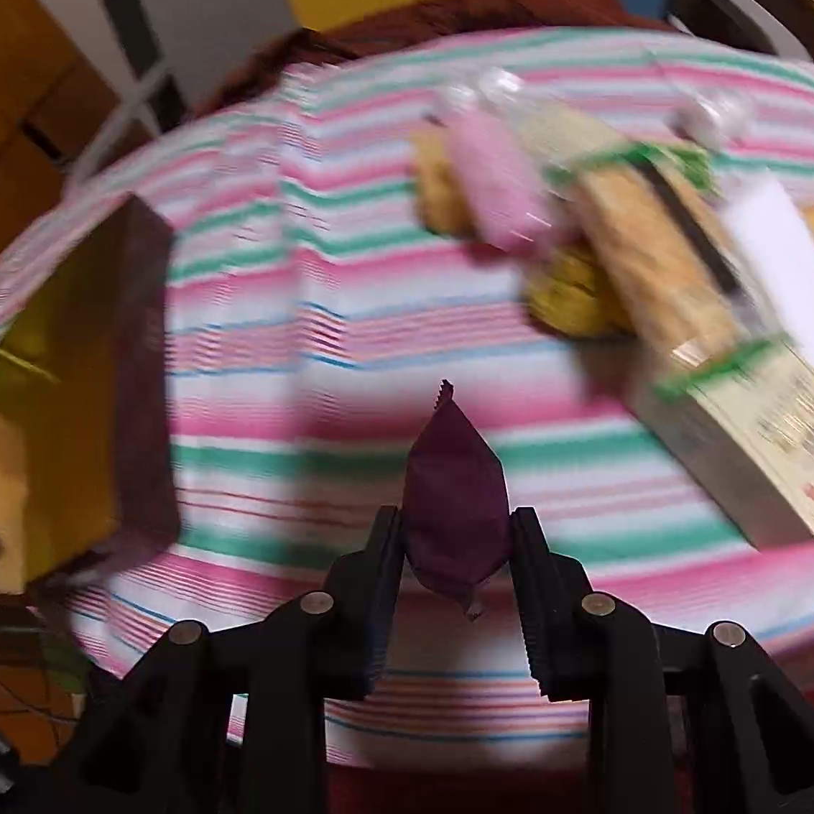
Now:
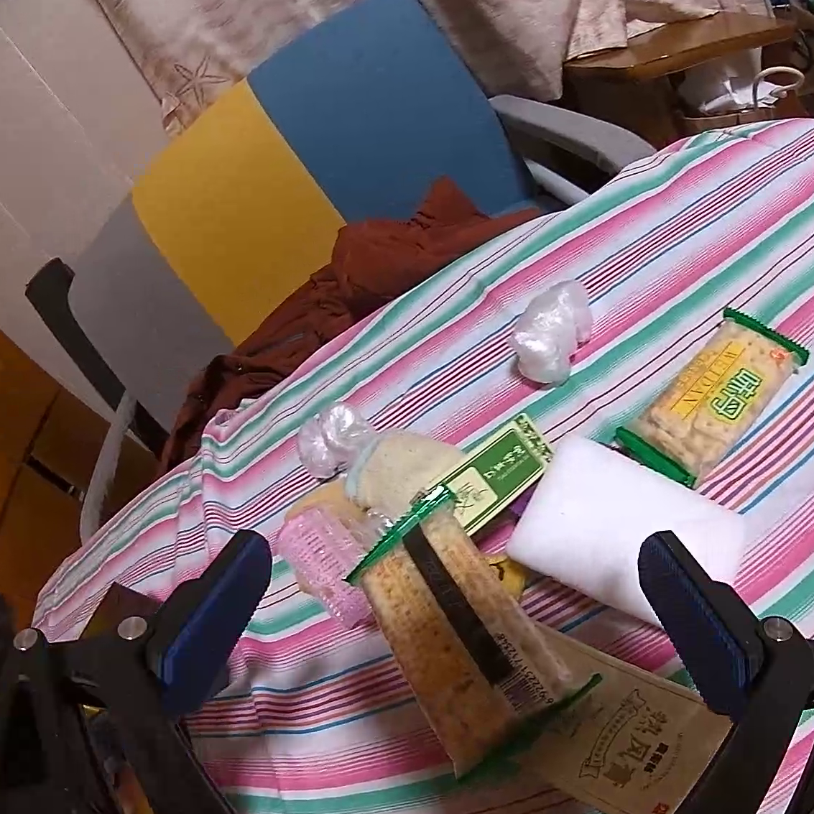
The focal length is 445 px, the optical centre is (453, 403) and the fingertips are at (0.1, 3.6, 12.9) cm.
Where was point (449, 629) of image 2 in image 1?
[680, 241]
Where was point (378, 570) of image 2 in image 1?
[601, 172]
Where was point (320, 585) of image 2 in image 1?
[483, 184]
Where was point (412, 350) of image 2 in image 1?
[565, 71]
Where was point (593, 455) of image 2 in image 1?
[780, 196]
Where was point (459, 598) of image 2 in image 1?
[689, 222]
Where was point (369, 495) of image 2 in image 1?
[533, 141]
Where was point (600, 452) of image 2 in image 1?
[785, 199]
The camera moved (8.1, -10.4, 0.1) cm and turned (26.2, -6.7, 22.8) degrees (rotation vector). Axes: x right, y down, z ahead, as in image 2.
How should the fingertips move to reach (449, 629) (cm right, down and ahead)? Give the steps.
Same point in image 1: (680, 241)
Lens distortion: too large to triangulate
Depth ≈ 14.4 cm
Right of the camera ≈ -0.2 cm
Down from the camera ≈ 8.1 cm
Offset = (right, down, depth) - fingertips = (-0.2, 8.1, 14.4) - (0.1, 3.6, 12.9) = (-0.3, 4.5, 1.5) cm
Between the fingers? no
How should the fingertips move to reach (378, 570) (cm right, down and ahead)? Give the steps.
Same point in image 1: (601, 172)
Lens distortion: too large to triangulate
Depth ≈ 17.4 cm
Right of the camera ≈ -3.1 cm
Down from the camera ≈ 6.9 cm
Offset = (right, down, depth) - fingertips = (-3.1, 6.9, 17.4) - (0.1, 3.6, 12.9) = (-3.2, 3.3, 4.5) cm
Between the fingers? no
